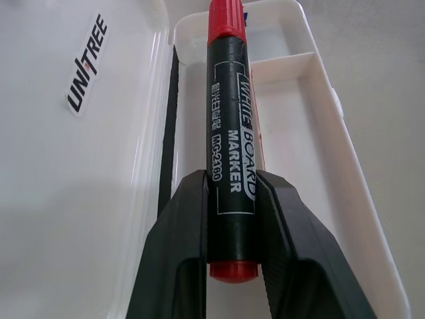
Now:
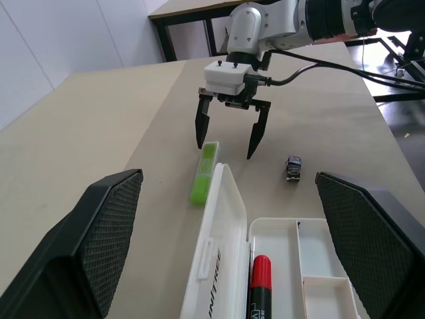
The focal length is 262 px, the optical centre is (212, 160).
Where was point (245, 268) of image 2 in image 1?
[165, 74]
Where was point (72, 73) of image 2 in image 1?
out of view
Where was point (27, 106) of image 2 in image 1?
out of view
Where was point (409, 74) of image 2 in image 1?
out of view
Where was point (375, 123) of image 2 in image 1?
out of view
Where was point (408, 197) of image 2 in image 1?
out of view
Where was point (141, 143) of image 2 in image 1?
out of view
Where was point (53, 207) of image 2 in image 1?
out of view
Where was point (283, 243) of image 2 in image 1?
hidden
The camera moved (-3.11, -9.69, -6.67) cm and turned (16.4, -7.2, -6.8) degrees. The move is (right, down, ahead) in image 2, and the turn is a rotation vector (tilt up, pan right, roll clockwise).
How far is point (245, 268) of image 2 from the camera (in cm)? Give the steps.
Same point in image 1: (165, 74)
Lens distortion: small
With the camera's turn undone = (165, 74) rotated by (-16.4, 7.2, 6.8) degrees = (206, 150)
Disparity in y = 150 − 268 = -118 px
Pixels from centre = 150 − 160 = -10 px
Depth = (focal length × move down − pixels from centre × move ahead) / disparity = (262 × (-9.69) − (-10) × (-6.67)) / (-118) = (-2538.78 − 66.7) / (-118) = -2605.48 / (-118) = 22.1 cm
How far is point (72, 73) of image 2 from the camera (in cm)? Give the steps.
Same point in image 1: out of view, so can't triangulate
Depth by eye ≈ 76.3 cm
